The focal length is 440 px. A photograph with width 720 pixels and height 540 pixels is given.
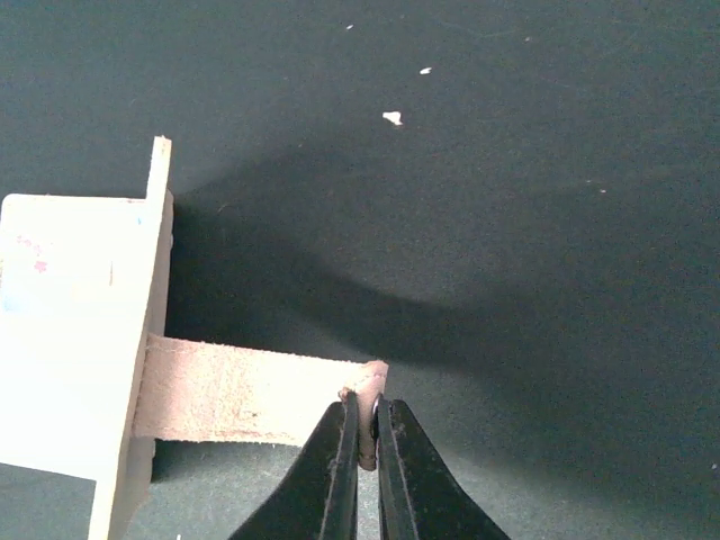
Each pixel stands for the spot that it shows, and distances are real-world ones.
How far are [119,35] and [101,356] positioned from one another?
12.7 cm

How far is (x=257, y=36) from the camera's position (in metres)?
0.159

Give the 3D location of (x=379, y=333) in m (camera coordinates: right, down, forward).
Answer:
(0.008, 0.020, 0.140)

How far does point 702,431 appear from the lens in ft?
0.383

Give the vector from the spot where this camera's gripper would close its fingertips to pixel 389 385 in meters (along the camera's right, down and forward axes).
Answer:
(0.008, 0.002, 0.043)

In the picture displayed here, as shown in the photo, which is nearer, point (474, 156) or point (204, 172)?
point (474, 156)

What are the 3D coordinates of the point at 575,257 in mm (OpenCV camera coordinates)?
(64, -4, 127)

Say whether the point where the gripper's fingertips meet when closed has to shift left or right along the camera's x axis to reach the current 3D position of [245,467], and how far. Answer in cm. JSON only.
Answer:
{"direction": "left", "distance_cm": 4.0}

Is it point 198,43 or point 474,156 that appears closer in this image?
point 474,156

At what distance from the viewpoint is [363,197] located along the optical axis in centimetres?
14.5

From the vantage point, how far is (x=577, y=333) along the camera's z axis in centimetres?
12.6

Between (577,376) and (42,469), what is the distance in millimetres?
197

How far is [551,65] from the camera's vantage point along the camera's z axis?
0.436ft

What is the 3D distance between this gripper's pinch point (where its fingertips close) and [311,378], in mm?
34

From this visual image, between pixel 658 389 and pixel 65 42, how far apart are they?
249 mm

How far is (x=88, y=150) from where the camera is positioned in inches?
6.88

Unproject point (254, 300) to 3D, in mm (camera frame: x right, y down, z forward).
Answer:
(-35, 10, 152)

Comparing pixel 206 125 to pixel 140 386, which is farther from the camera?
pixel 206 125

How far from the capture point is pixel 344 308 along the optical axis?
14.4cm

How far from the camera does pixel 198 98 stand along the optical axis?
0.163 meters

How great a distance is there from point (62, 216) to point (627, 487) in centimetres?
20.4

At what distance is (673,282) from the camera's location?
0.121 m

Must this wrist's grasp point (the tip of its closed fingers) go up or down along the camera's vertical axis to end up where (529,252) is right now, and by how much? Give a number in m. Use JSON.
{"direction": "up", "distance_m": 0.039}

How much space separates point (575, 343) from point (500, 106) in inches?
2.95

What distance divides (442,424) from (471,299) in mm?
39
